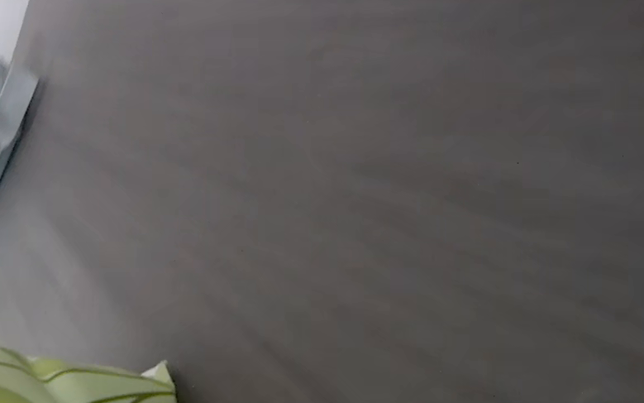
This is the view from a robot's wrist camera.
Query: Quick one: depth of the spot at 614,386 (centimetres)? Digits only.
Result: 9.8
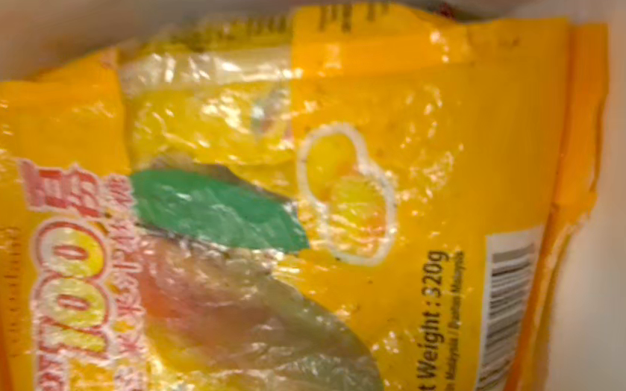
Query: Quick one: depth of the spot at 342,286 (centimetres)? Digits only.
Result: 15.3
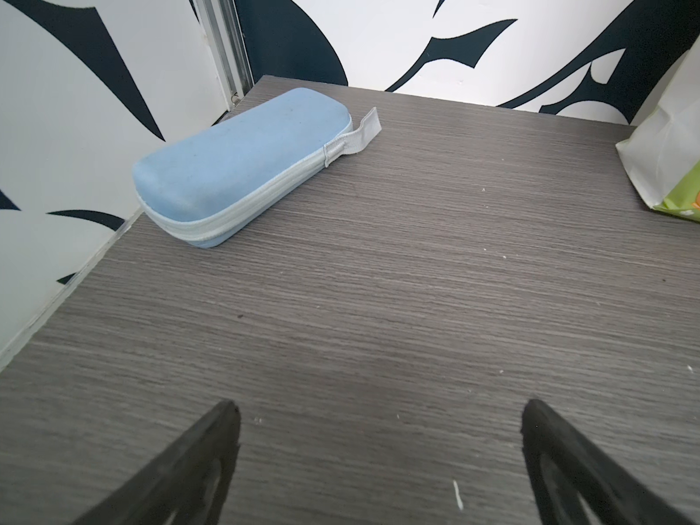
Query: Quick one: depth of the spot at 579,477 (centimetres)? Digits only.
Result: 6.6
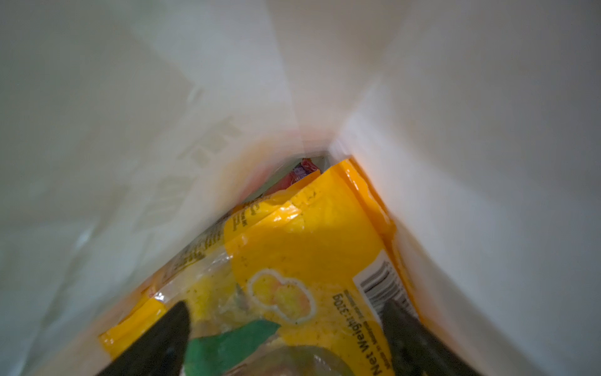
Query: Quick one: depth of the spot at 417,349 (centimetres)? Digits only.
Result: 6.9
